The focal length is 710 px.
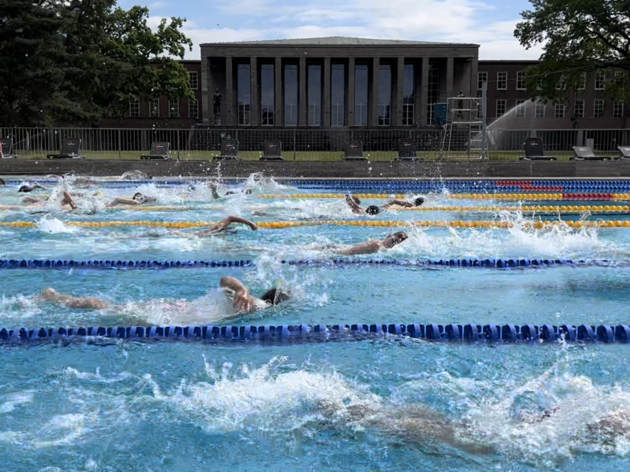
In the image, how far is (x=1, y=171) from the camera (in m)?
18.9

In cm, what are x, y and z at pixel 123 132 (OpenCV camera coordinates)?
(-628, -341, 2339)

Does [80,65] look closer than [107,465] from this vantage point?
No

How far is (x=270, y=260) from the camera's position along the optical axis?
7379mm

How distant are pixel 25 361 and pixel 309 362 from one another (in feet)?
5.86

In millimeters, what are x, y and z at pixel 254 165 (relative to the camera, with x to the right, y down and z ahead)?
(-1665, -1949, 19597)

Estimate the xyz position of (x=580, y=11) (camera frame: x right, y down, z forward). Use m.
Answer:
(12.08, -10.26, 32.57)

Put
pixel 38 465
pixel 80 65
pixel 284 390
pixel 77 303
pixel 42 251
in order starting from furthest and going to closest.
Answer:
pixel 80 65, pixel 42 251, pixel 77 303, pixel 284 390, pixel 38 465

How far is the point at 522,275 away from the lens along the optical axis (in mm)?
7048

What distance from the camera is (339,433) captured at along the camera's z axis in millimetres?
3544

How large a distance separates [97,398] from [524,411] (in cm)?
231

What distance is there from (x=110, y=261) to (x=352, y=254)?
2570 mm

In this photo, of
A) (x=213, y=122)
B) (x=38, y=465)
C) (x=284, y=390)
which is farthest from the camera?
(x=213, y=122)

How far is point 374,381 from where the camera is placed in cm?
421

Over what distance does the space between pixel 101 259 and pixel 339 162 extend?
496 inches

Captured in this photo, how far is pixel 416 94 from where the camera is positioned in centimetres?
4943

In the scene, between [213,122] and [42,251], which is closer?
[42,251]

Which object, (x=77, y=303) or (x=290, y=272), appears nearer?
(x=77, y=303)

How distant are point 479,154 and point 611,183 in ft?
20.8

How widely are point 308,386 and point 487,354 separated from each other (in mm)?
1307

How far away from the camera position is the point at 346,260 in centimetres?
743

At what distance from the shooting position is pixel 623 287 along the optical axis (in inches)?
260

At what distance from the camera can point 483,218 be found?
1123 centimetres
